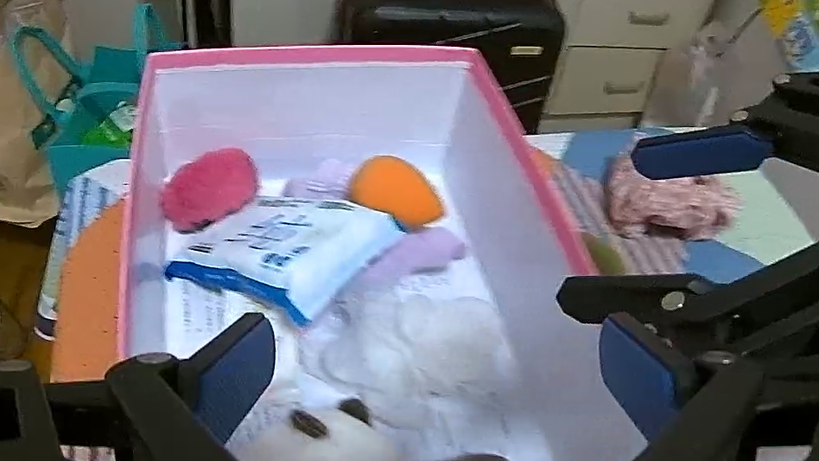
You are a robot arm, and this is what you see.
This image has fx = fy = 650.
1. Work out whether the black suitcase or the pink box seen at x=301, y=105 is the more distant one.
the black suitcase
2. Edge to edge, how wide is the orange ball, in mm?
29 mm
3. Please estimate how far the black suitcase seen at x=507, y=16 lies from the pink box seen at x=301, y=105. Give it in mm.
633 mm
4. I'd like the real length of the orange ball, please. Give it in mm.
53 mm
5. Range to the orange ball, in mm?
348 mm
